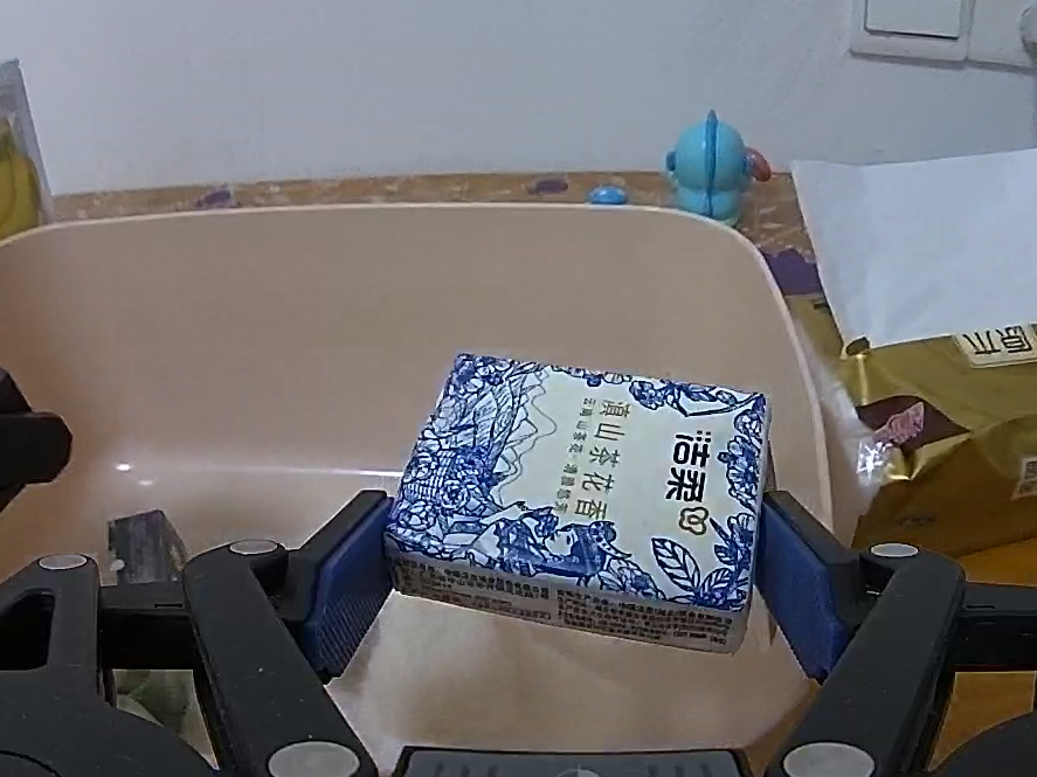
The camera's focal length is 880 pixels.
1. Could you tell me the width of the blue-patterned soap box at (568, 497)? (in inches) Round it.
2 inches
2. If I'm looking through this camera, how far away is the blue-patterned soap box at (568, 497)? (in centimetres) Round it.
Depth: 13 centimetres.
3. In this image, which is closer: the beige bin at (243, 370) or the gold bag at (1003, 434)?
The nearer one is the gold bag.
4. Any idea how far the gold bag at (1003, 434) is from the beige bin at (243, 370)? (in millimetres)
They're about 281 millimetres apart.
